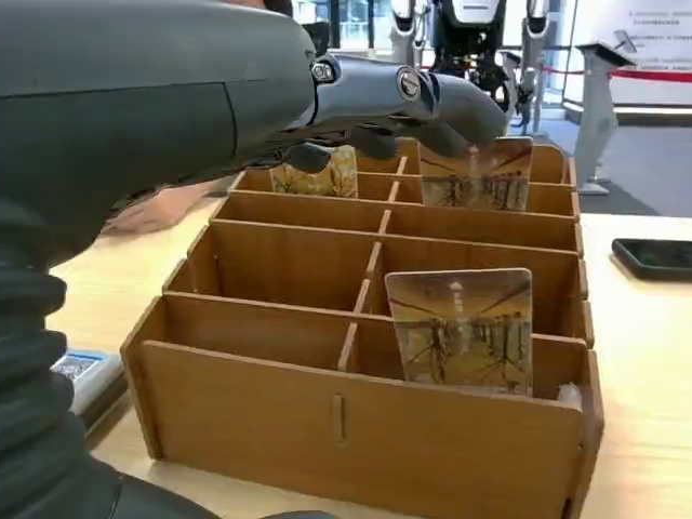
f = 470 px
How far is the card at (460, 328) from where the picture was taken?
6.9 in
Is the separation between the surface at (511, 441) and the camera under 20 in?
yep
Depth-wise, the surface at (483, 466) or the surface at (600, 56): which comes first?
the surface at (483, 466)
How far is the surface at (557, 327) from where the picture was taken?
8.8 in
How far apart are the surface at (307, 420) and the card at (460, 328) in real space, point to point?
2.9 in
